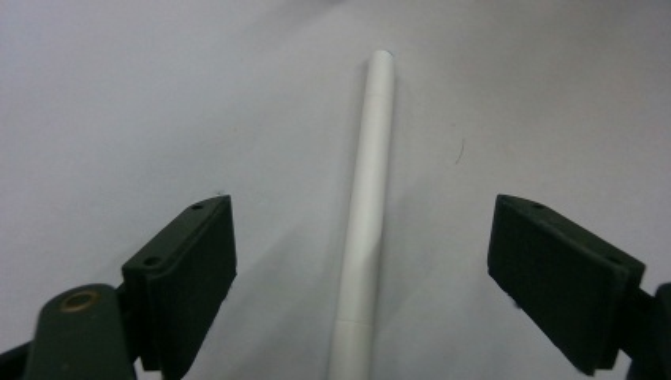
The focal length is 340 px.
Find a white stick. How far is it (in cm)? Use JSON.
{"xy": [353, 328], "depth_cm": 11.2}
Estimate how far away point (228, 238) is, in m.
0.089
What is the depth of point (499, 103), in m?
0.164
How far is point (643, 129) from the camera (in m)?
0.164
